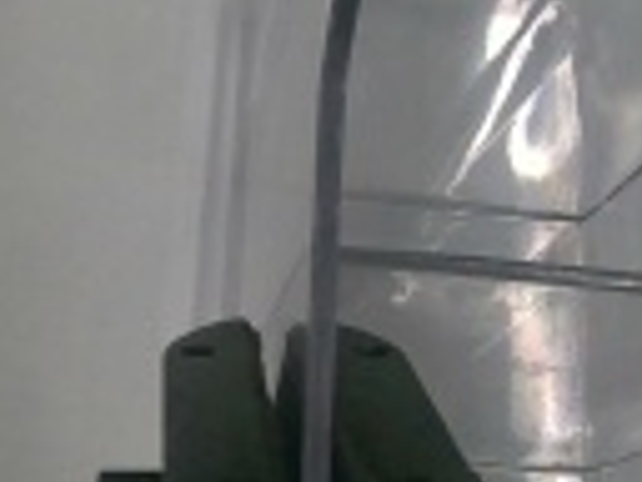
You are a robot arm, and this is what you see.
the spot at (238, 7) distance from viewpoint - 202 millimetres.
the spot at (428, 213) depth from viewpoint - 198 millimetres.
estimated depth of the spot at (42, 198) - 182 millimetres.
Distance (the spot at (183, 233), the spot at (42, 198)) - 25 millimetres.
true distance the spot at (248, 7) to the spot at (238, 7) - 2 millimetres.
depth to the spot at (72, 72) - 190 millimetres.
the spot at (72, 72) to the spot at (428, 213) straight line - 67 millimetres.
